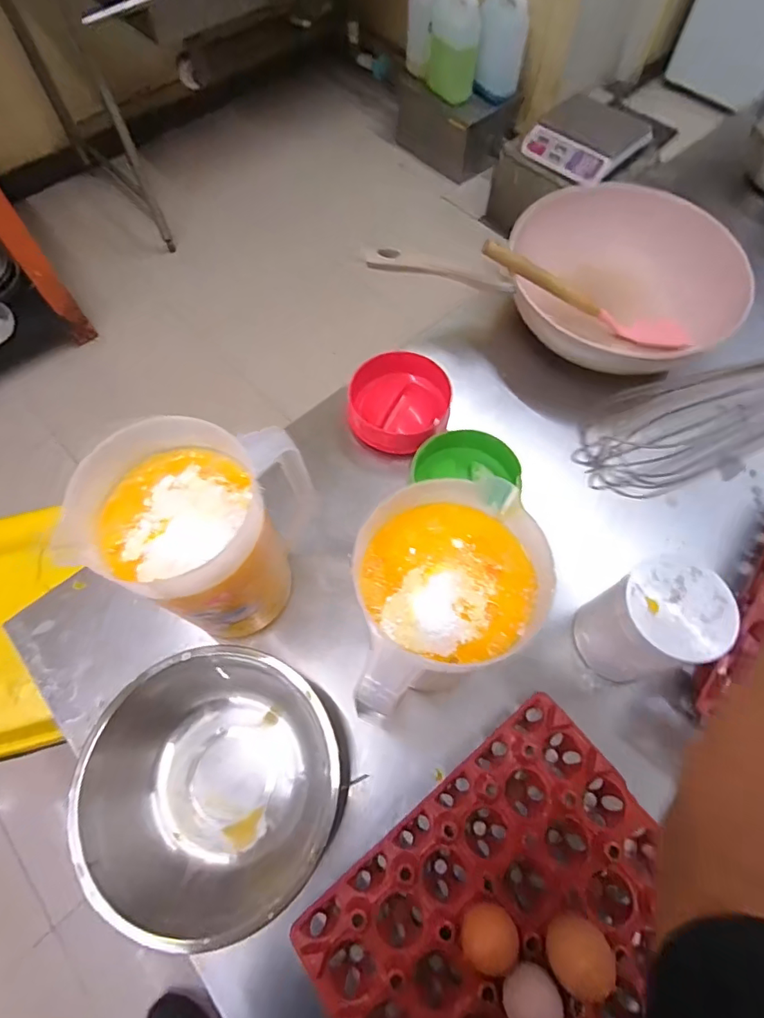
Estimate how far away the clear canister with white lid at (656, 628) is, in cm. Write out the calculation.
Edge pixels: (572, 623), (740, 623)
Physical size ≈ 15.6 cm
Size in pixels = 740 − 572 = 168 px
Focal length ≈ 500 px
Depth = focal length × physical size / size in pixels = 500 × 15.6 / 168 = 46.4 cm
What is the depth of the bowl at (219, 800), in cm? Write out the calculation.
Edge pixels: (197, 647), (197, 955)
Physical size ≈ 27.1 cm
Size in pixels = 955 − 647 = 308 px
Depth = focal length × physical size / size in pixels = 500 × 27.1 / 308 = 44.0 cm
